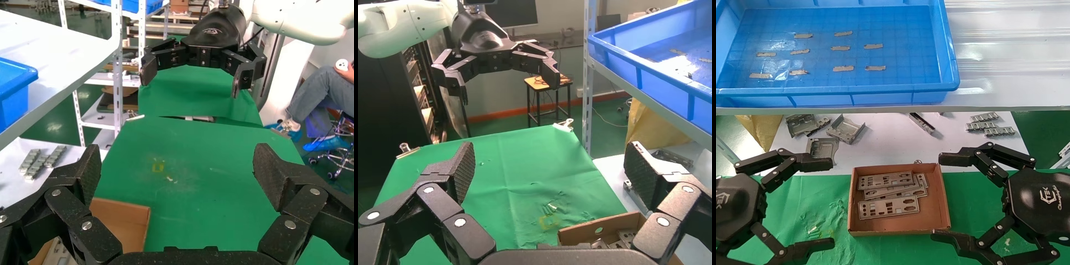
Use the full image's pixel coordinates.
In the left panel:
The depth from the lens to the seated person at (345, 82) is 180 centimetres.
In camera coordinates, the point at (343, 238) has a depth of 10 centimetres.
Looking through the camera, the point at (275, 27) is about 56 centimetres away.
